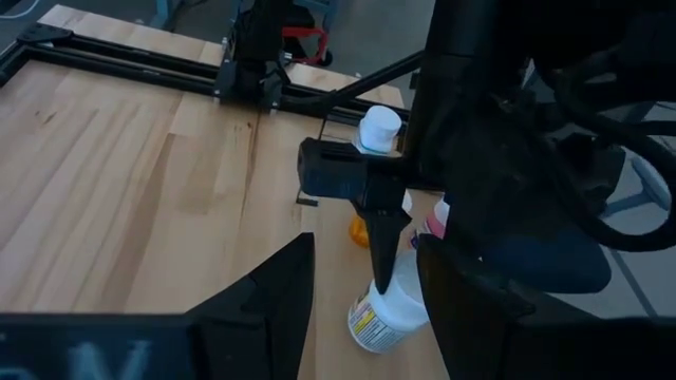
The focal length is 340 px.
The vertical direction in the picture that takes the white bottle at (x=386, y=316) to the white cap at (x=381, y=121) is up.
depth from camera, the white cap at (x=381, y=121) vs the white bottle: farther
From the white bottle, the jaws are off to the left as seen in the photo.
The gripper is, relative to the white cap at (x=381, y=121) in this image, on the left.
